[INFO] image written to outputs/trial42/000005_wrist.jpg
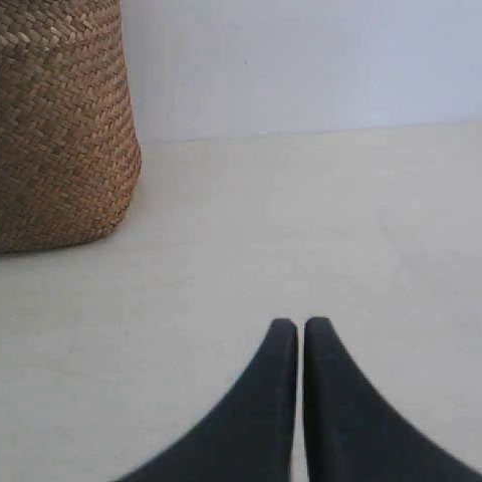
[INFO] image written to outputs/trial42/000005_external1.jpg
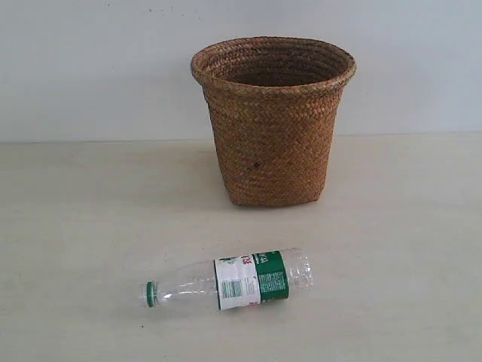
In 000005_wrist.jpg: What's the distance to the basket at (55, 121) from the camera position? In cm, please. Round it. about 41 cm
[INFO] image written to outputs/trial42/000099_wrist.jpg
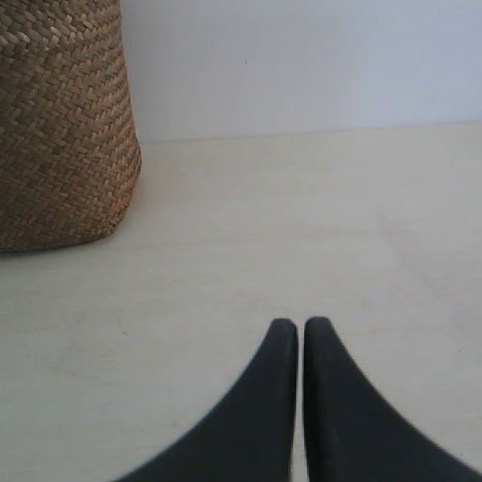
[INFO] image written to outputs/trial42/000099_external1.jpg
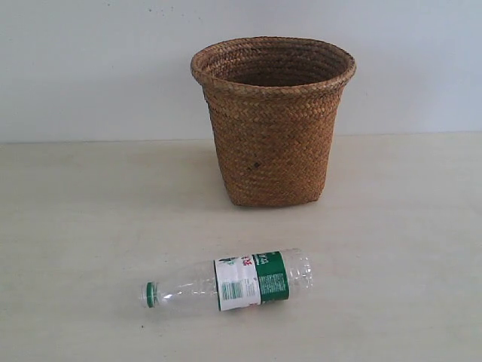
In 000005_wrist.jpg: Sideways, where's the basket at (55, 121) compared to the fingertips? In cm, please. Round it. left by 20 cm
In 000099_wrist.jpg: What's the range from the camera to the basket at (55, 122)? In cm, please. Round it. about 41 cm
